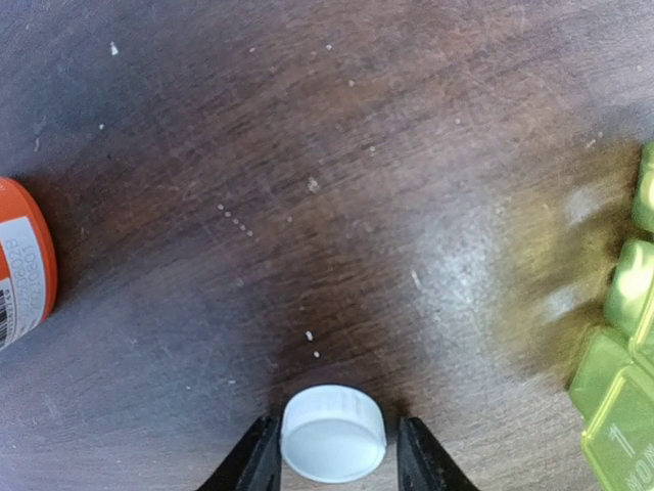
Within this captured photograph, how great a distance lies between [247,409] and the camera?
95mm

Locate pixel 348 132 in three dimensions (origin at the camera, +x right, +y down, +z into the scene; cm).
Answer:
(0.3, -2.7, 7.3)

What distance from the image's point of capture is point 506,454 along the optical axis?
0.324 feet

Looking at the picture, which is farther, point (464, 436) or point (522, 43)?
point (464, 436)

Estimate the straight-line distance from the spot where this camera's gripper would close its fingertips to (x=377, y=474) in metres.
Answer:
0.027

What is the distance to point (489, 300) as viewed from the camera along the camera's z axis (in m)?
0.083

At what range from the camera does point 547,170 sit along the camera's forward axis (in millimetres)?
74

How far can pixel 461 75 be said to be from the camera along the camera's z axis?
69 millimetres

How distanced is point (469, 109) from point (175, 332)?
96mm

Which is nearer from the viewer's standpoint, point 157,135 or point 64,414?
point 157,135

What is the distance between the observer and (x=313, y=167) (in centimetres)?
7.6

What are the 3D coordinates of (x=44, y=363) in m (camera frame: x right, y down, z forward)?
(-0.113, 0.042, 0.096)

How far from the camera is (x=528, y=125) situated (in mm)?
71

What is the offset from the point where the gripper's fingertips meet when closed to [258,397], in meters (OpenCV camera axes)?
(-0.024, -0.011, 0.000)

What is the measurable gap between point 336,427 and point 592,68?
116mm

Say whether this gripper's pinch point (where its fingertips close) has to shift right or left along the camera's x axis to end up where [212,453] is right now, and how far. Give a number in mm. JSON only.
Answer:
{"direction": "left", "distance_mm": 44}

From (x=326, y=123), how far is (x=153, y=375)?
8.9 centimetres

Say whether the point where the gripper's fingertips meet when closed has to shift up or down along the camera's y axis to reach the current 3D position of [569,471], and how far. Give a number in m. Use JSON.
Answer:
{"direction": "down", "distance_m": 0.039}

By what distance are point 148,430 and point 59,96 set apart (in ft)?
0.373

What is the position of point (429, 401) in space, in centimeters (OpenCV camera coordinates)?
(2.7, 4.3, 9.2)

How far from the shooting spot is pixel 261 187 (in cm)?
7.7

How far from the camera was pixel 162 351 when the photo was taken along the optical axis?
90 mm

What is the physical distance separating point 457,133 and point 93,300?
0.111m

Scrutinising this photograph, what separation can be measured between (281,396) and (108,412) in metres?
0.071

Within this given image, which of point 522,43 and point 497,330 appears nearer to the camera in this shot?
point 522,43
